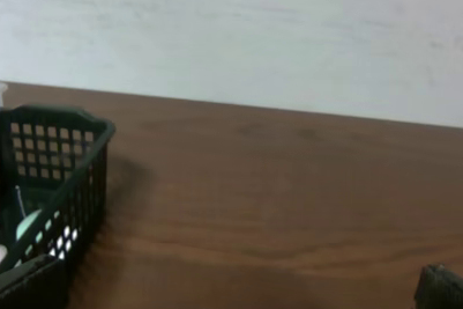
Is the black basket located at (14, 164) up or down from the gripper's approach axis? down
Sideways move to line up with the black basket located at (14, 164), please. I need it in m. left 0.220
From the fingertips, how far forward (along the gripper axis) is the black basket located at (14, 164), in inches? 10.0
